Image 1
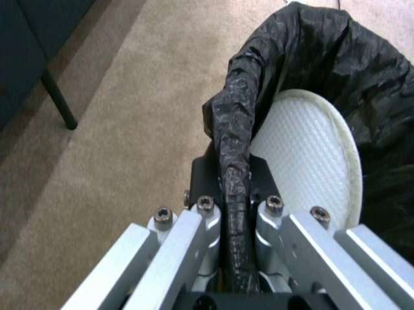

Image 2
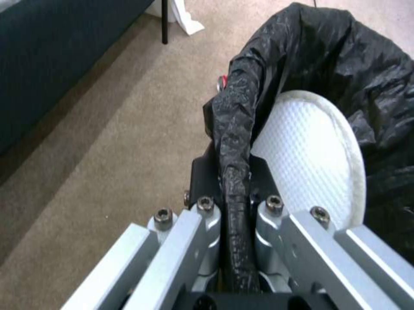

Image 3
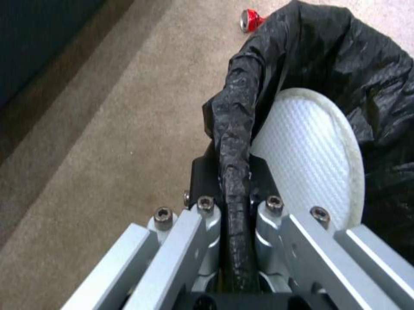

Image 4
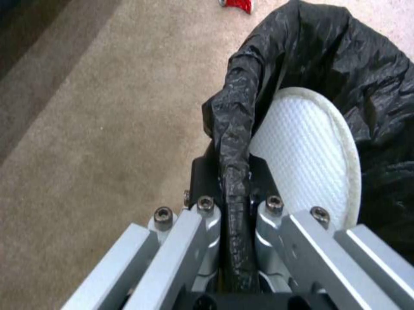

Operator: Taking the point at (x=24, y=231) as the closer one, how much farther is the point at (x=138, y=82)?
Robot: 14.8 centimeters
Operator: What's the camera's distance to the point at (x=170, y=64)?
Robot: 58.9 centimeters
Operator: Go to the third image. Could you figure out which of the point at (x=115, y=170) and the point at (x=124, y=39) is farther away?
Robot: The point at (x=124, y=39)
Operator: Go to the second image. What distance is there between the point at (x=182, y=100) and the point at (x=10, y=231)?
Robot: 52.1 centimeters
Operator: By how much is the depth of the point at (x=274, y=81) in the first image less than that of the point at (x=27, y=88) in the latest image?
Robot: 34.6 centimeters
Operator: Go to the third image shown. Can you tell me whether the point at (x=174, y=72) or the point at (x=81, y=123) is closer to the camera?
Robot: The point at (x=81, y=123)
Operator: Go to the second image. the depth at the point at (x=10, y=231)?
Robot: 47.1 centimeters
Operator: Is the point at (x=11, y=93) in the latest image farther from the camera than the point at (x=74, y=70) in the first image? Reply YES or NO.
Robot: NO
